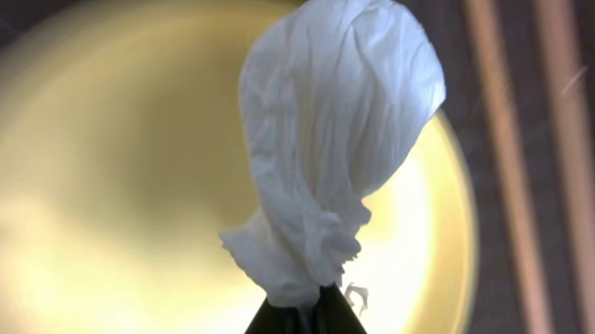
Estimate how far the point at 357,77 lies from the point at 591,272 in the physical scene.
about 184 millimetres
Compute the depth of the point at 279,65 in camera coordinates.
about 103 millimetres
How far apart, point to point, are the point at 442,6 and the point at 37,249?
about 204 millimetres
For this image, determine the depth of the point at 442,6.
about 181 millimetres
What depth would a depth sensor at the camera report for the point at 591,272?
about 192 millimetres
At what distance from the camera does the point at 37,249 appear?
about 131 millimetres
